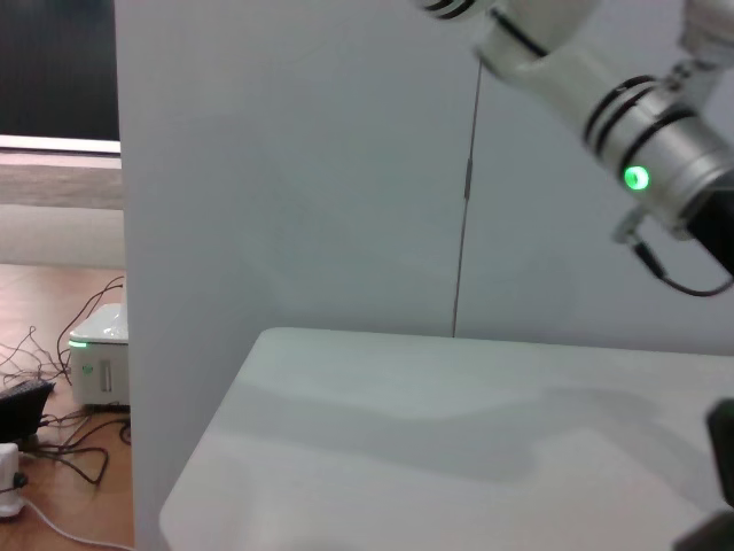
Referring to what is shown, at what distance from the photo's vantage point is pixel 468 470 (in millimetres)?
522

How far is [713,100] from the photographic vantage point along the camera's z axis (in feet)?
2.378

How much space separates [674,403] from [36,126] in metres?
3.654

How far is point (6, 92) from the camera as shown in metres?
3.526

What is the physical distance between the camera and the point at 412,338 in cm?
77.8

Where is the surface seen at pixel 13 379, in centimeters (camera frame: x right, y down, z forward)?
(-104.4, 29.4, 202.6)

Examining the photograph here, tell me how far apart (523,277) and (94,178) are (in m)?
3.433

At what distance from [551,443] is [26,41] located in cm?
364.2

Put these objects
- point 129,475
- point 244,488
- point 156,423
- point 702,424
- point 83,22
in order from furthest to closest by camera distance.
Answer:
point 83,22
point 129,475
point 156,423
point 702,424
point 244,488

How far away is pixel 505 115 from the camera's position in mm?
728

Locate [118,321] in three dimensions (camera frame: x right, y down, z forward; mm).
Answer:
(-704, 122, 1920)

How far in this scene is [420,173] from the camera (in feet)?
2.448

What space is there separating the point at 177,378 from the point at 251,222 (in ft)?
0.693

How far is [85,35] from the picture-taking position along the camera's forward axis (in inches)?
134.60

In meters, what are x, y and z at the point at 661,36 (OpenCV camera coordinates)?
(0.288, -0.243, 0.706)

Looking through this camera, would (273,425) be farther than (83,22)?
No

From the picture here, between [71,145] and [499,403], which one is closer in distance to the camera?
[499,403]

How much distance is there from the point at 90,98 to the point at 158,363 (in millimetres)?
3100

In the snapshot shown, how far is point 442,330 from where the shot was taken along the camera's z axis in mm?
795

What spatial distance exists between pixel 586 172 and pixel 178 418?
0.547m

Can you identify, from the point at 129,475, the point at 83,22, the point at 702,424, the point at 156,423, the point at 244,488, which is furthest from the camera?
the point at 83,22

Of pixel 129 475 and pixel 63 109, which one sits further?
pixel 63 109

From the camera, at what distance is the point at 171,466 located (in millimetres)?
853
